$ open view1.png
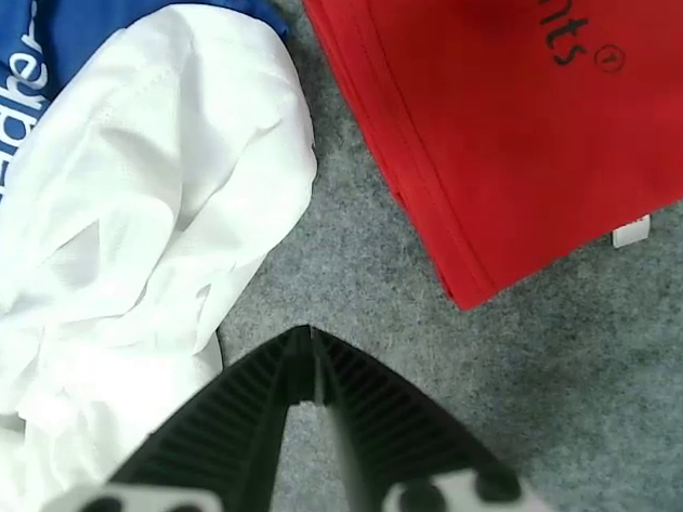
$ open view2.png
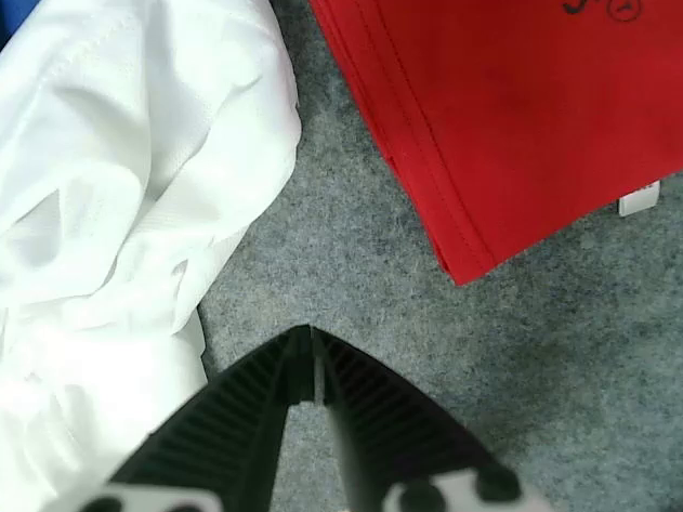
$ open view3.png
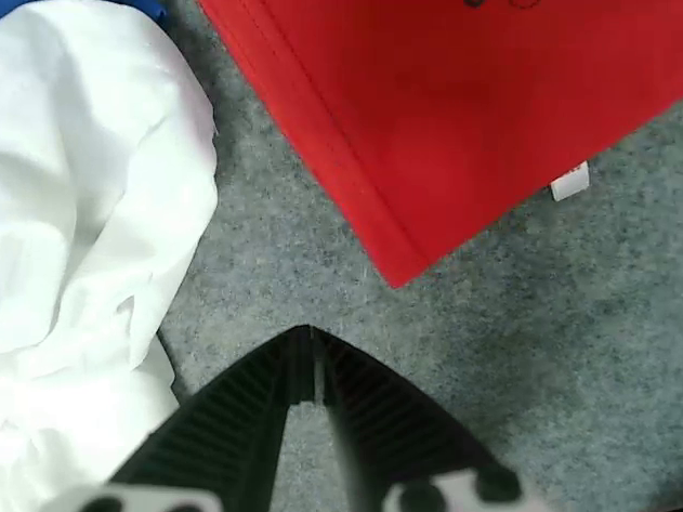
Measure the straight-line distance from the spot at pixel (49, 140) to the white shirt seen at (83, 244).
39 mm.
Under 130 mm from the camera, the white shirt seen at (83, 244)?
No.
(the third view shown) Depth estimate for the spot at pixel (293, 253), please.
214 mm.
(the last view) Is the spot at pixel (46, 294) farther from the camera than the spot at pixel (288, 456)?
No.
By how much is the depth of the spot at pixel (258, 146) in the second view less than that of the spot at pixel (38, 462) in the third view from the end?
39 mm.
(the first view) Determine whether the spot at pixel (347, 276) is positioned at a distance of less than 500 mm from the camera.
Yes.
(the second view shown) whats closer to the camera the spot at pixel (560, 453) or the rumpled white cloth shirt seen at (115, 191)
The rumpled white cloth shirt seen at (115, 191).
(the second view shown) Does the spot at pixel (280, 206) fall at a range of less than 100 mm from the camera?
No.
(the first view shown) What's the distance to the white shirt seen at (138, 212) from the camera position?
168 mm.
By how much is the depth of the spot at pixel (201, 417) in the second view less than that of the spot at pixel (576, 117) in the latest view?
99 mm.
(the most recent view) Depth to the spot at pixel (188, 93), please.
170 mm.
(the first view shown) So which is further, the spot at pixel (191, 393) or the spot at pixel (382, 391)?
The spot at pixel (191, 393).
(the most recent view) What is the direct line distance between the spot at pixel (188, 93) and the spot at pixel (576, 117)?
147 mm.
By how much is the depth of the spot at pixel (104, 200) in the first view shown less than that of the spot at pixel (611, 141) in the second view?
27 mm.
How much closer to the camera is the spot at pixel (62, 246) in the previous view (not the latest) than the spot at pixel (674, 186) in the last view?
50 mm.
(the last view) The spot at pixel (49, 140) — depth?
163 mm.
